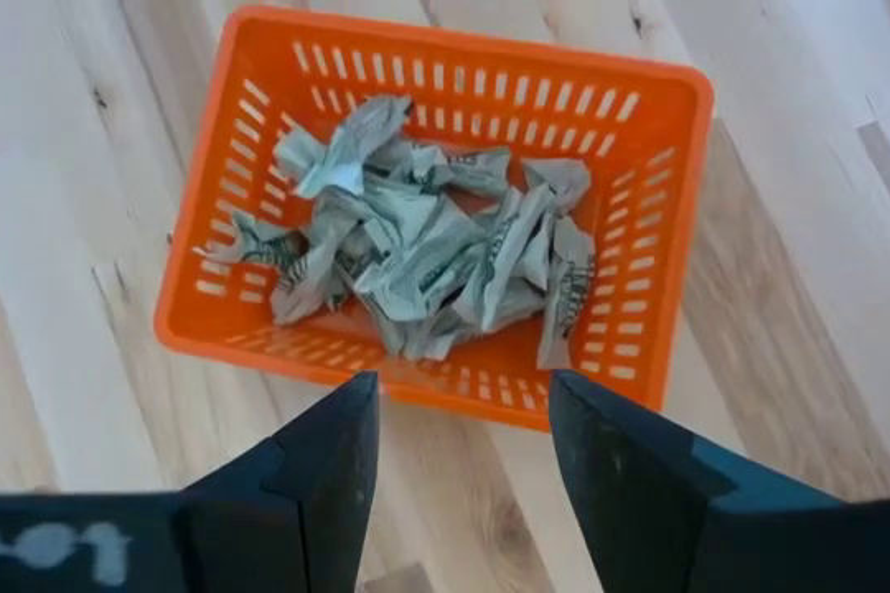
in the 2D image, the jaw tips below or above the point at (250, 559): Above.
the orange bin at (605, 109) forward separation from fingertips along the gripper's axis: 0.092 metres.
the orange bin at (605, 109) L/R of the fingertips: Right.
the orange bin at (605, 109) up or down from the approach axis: Up.
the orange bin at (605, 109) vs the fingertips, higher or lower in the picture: Higher.
